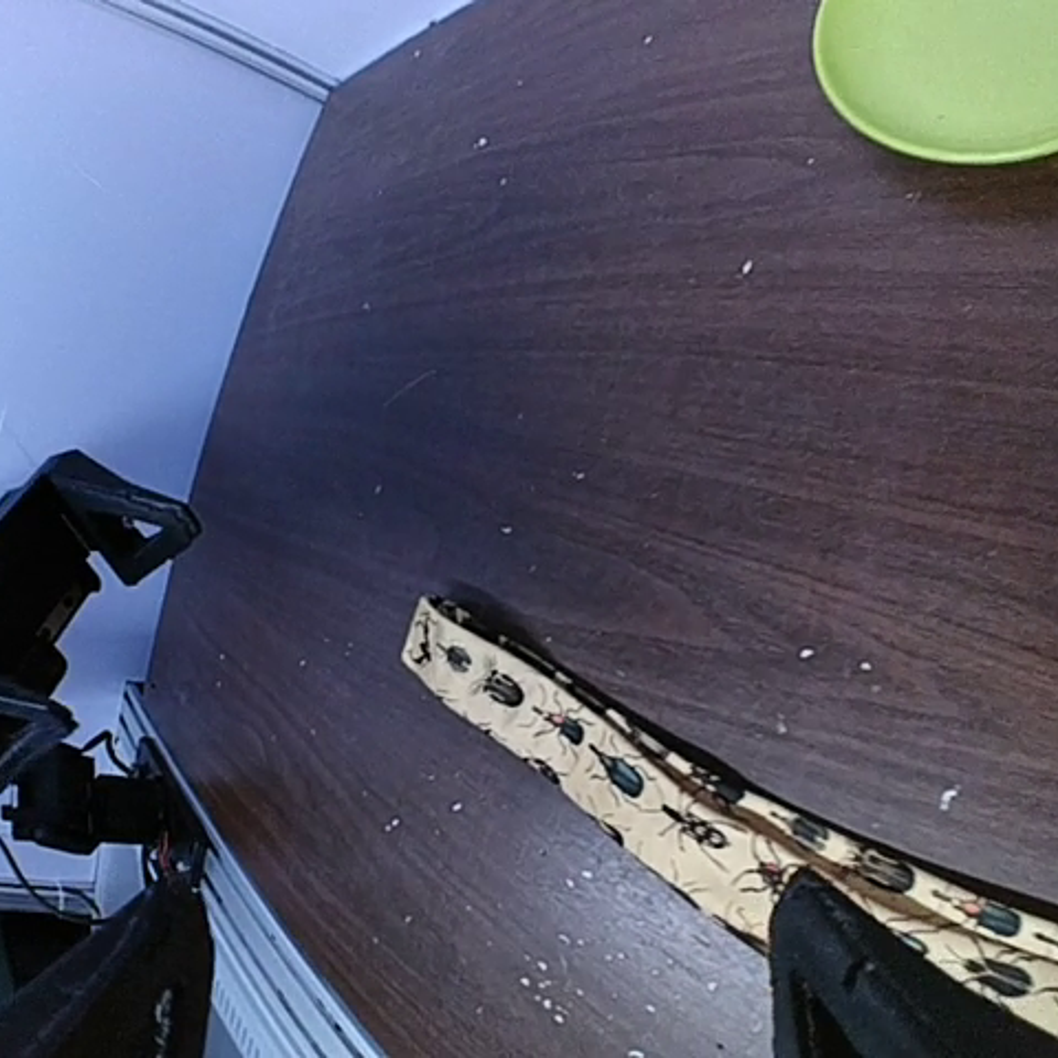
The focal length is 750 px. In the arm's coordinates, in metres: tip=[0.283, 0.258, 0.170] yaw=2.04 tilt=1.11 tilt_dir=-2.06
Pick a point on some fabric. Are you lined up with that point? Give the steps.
Fabric: at (724, 843)
Going straight down, the gripper lands at: (886, 839)
Gap right in the image ≈ -0.052 m
Gap up in the image ≈ 0.005 m
Image right, in the arm's axes = (cos(yaw), sin(yaw)) = (cos(2.04), sin(2.04)) = (-0.452, 0.892)
Image up, in the arm's axes = (-sin(yaw), cos(yaw)) = (-0.892, -0.452)
Move = gap right × image right + gap up × image up = -0.052 × (-0.452, 0.892) + 0.005 × (-0.892, -0.452) = (0.019, -0.049) m
Goal = tip + move = (0.283, 0.258) + (0.019, -0.049) = (0.302, 0.209) m
Distance to move = √(0.019² + (-0.049)²) = 0.053 m
Lined up (within 0.02 m)? 0.053 ≥ 0.02, so no
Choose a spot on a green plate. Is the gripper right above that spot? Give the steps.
Green plate: at (975, 82)
Going straight down, the gripper lands at: (886, 839)
Gap right in the image ≈ 0.111 m
Gap up in the image ≈ 0.235 m
Image right, in the arm's axes = (cos(yaw), sin(yaw)) = (cos(2.04), sin(2.04)) = (-0.452, 0.892)
Image up, in the arm's axes = (-sin(yaw), cos(yaw)) = (-0.892, -0.452)
Move = gap right × image right + gap up × image up = 0.111 × (-0.452, 0.892) + 0.235 × (-0.892, -0.452) = (-0.260, -0.007) m
Goal = tip + move = (0.283, 0.258) + (-0.260, -0.007) = (0.023, 0.251) m
Distance to move = √((-0.260)² + (-0.007)²) = 0.260 m
Lined up (within 0.02 m)? 0.260 ≥ 0.02, so no
